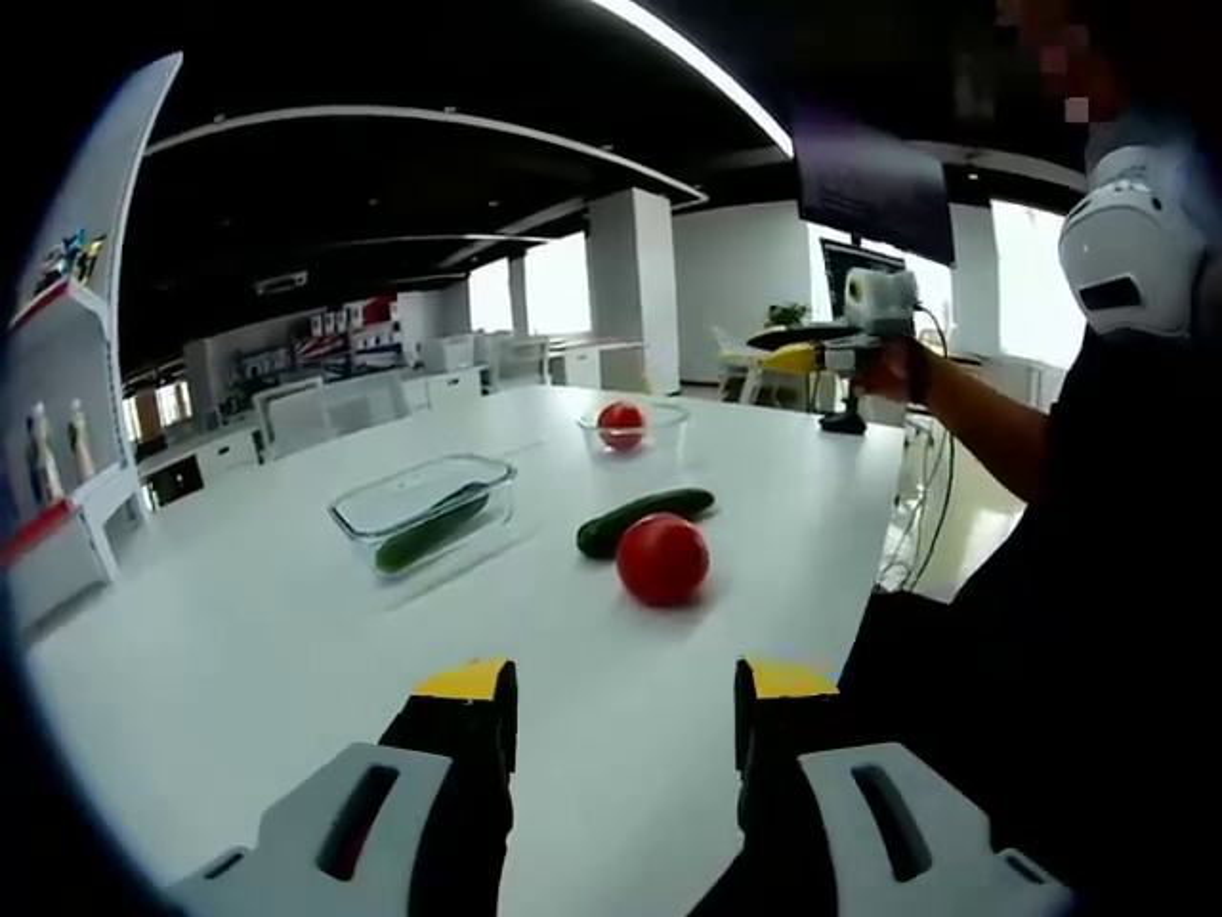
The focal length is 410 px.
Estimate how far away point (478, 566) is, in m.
0.353
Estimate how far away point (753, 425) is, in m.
0.746
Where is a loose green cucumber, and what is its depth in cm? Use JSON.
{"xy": [606, 533], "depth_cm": 35.9}
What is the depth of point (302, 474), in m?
0.641
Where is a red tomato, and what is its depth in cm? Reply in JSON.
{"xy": [663, 558], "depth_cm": 28.0}
